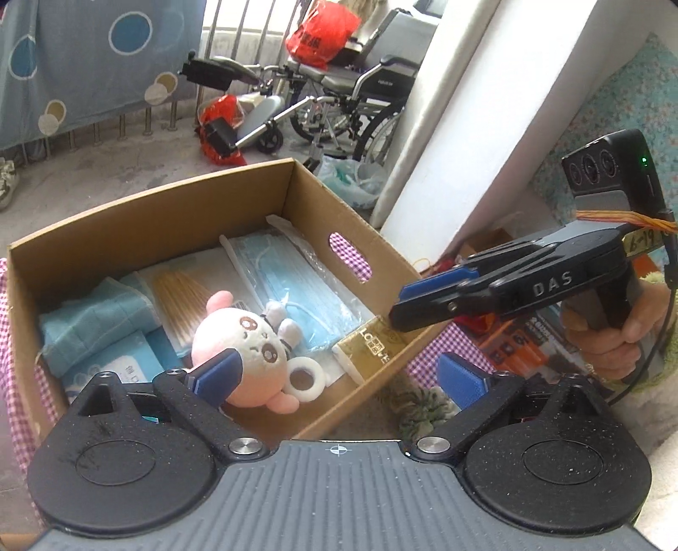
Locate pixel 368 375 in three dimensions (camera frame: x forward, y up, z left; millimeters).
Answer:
(321, -101, -31)

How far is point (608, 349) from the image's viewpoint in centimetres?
14.7

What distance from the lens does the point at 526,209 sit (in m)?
1.217

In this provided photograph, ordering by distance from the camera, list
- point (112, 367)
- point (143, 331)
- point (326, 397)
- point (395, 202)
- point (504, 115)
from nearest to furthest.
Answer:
point (112, 367)
point (143, 331)
point (326, 397)
point (504, 115)
point (395, 202)

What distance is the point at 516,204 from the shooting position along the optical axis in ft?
4.051

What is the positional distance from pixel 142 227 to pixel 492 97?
95.2cm

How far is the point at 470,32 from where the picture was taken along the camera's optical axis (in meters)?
0.679

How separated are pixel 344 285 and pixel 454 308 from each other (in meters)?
0.261

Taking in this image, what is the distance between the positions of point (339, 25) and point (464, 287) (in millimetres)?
1335

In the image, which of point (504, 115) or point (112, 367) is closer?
point (112, 367)

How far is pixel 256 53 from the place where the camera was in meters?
1.354

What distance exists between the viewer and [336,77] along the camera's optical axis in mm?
1040

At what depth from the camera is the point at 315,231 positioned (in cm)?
41.5

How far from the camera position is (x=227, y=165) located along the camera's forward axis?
4.313ft

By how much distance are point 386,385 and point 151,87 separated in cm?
160.9

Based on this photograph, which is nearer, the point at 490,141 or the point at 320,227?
the point at 320,227

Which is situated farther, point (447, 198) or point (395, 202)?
point (395, 202)

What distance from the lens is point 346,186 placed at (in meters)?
1.267

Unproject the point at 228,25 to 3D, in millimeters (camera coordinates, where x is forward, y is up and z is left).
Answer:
(1127, 1268, 554)

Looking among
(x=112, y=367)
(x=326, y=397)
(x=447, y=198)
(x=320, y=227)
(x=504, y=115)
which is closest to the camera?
(x=112, y=367)

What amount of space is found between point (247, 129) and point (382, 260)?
0.892 m

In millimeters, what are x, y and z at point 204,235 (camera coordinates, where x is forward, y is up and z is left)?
(366, 55, 166)

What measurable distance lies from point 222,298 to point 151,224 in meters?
0.119
